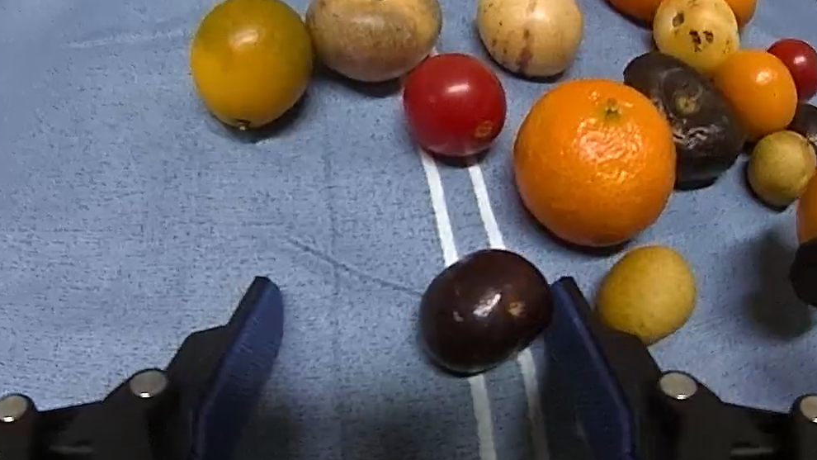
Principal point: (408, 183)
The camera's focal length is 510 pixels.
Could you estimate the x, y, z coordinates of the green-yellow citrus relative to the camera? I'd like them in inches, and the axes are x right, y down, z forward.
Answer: (-1.7, -1.0, 5.3)
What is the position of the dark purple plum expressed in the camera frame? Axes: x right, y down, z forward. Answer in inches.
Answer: (0.6, 1.3, 4.0)
